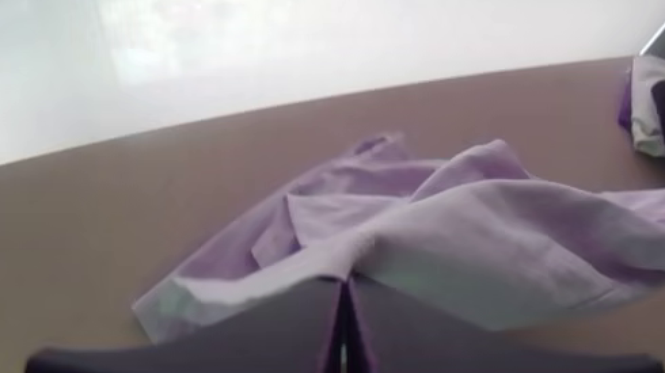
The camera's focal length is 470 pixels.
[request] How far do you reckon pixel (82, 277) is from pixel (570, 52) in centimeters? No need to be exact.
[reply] Around 106 cm.
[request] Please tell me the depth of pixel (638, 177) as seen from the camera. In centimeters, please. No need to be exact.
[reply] It's about 60 cm away.
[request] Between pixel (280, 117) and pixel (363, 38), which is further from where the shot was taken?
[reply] The farther one is pixel (363, 38).
